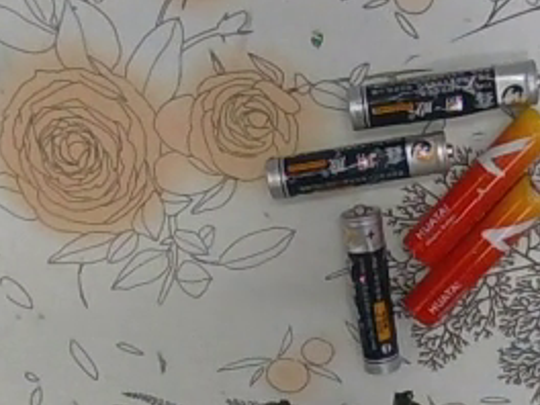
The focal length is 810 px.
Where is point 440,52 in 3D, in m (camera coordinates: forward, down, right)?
(0.186, -0.034, 0.039)

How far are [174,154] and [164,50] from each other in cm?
2.4

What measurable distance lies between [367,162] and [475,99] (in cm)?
2.8

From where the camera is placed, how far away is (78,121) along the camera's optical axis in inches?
7.93

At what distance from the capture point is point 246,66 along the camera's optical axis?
0.193m

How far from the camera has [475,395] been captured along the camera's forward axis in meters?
0.206

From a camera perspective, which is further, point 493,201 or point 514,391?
point 514,391

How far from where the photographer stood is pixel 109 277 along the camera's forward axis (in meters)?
0.211

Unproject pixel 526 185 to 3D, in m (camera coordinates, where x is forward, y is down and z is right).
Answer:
(0.183, -0.004, 0.059)

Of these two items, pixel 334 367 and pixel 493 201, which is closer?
pixel 493 201

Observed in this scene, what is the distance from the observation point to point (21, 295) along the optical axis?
21.6 centimetres

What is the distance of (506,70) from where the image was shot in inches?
7.01

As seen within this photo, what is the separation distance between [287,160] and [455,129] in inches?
1.57

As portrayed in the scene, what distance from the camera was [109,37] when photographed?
195 millimetres

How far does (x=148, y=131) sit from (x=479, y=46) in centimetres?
8.0

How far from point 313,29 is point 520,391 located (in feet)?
0.348

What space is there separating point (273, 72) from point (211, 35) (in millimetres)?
16

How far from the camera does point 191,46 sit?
193mm

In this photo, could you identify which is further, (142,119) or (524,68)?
(142,119)

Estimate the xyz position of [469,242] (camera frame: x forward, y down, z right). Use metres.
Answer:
(0.187, 0.009, 0.047)

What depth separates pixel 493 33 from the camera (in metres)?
0.183
